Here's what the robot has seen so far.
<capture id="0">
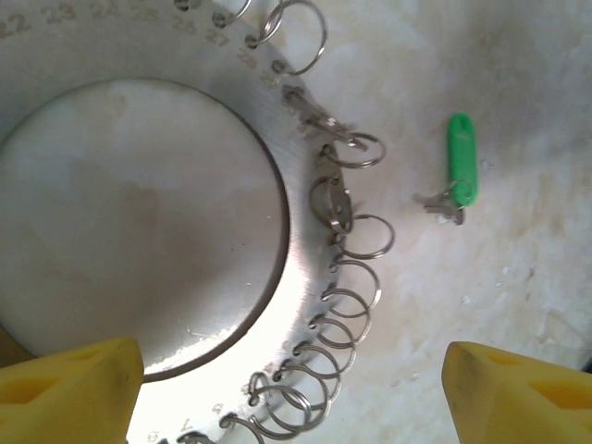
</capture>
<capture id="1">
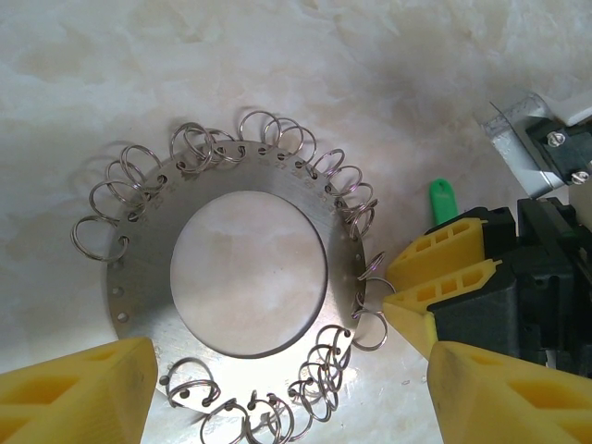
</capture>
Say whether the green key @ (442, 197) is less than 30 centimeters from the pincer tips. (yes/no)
yes
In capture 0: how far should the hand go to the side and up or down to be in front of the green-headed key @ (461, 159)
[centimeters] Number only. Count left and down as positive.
[-8.6, -2.1]
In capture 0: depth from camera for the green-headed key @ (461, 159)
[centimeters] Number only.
18.6
